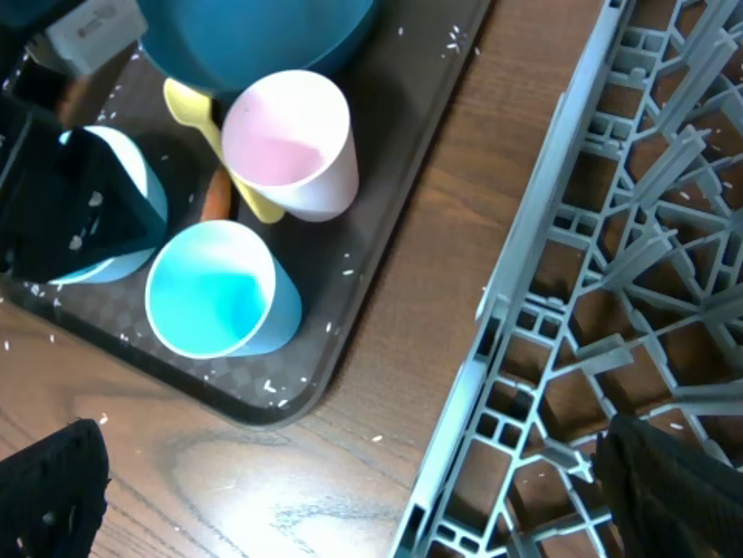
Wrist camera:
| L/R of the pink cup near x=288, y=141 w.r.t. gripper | left |
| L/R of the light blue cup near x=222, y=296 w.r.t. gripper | left |
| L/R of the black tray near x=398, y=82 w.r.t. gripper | right |
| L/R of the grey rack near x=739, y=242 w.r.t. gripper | right |
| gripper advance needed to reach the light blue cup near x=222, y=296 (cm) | 22.2 |
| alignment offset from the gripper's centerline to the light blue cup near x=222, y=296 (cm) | left 8.1; down 7.8 |
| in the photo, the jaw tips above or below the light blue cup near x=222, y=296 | below |
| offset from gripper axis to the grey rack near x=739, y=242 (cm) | right 22.4; down 2.9 |
